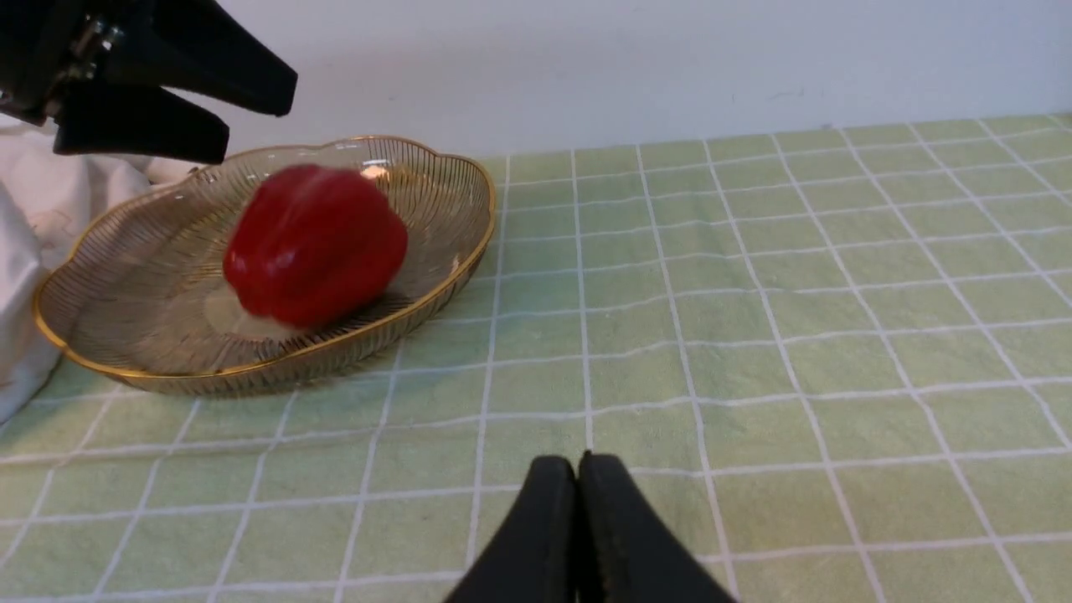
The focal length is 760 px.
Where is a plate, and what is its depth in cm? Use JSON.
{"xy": [451, 210], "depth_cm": 46.5}
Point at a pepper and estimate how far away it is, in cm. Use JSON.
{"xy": [313, 244], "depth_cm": 36.4}
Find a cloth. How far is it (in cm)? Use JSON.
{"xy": [754, 293], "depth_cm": 40.9}
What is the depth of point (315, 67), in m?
0.540
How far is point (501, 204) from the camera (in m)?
0.517
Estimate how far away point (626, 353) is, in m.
0.376
